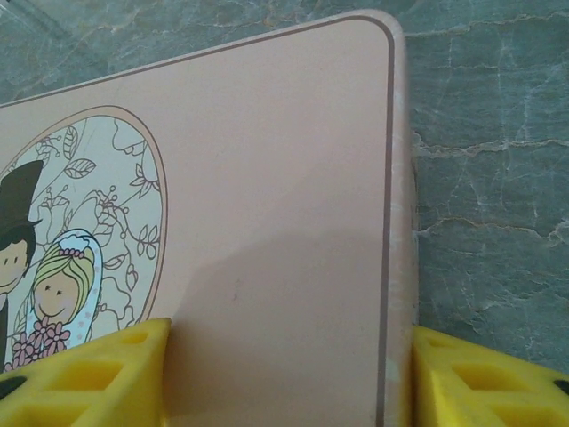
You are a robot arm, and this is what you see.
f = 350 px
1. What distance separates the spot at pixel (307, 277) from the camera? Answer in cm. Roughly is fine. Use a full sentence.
The depth of the spot at pixel (307, 277) is 8 cm.
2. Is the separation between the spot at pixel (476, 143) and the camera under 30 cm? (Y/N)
Y.
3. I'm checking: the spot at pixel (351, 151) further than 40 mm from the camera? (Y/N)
Y.
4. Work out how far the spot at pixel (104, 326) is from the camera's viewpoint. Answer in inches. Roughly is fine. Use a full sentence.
The spot at pixel (104, 326) sits 4 in from the camera.
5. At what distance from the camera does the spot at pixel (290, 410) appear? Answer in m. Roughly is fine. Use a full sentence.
The distance between the lens and the spot at pixel (290, 410) is 0.07 m.
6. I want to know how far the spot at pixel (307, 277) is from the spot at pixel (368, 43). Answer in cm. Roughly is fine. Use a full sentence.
A straight line from the spot at pixel (307, 277) to the spot at pixel (368, 43) would be 7 cm long.
